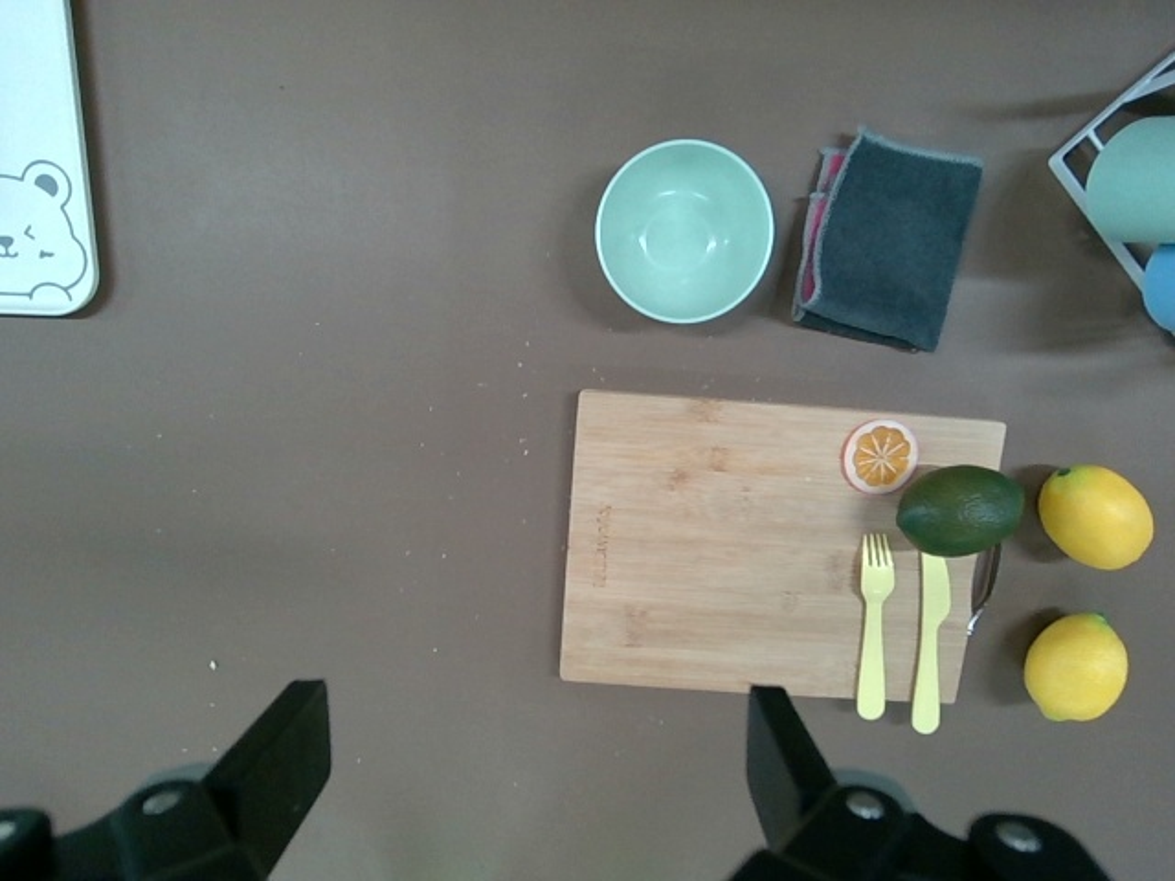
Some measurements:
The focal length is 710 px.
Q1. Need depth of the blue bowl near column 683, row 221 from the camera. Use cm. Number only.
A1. 51.4

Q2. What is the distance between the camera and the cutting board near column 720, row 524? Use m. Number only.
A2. 0.554

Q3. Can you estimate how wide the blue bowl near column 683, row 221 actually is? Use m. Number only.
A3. 0.121

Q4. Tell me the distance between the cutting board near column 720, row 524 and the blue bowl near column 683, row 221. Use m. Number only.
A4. 0.230

